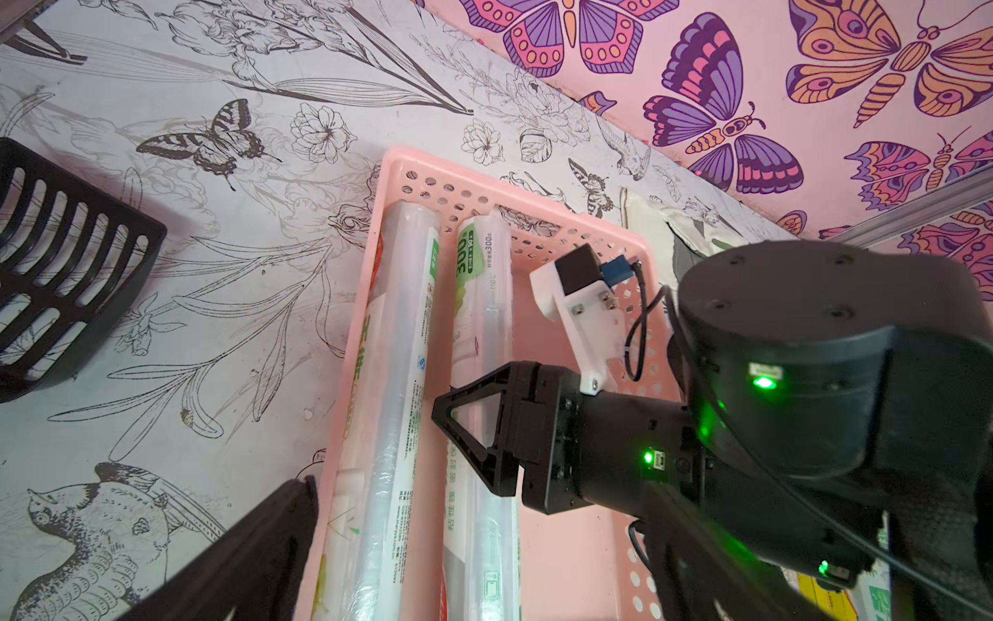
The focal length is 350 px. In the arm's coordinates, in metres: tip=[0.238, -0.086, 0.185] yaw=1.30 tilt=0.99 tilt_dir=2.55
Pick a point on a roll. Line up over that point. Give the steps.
Roll: pixel (479, 301)
Where the gripper would land: (373, 490)
Gap right in the image ~ 0.051 m
Gap up in the image ~ 0.117 m
Image right, in the arm's axes = (cos(yaw), sin(yaw)) = (cos(1.30), sin(1.30)) = (0.267, 0.964)
Image up, in the arm's axes = (-sin(yaw), cos(yaw)) = (-0.964, 0.267)
Move = gap right * image right + gap up * image up = 0.051 * (0.267, 0.964) + 0.117 * (-0.964, 0.267) = (-0.099, 0.080) m
New position = tip + move = (0.238, -0.086) + (-0.099, 0.080) = (0.139, -0.006) m
Distance to move = sqrt((-0.099)**2 + 0.080**2) = 0.127 m
Lined up before moving (within 0.02 m)? 0.127 >= 0.02, so no
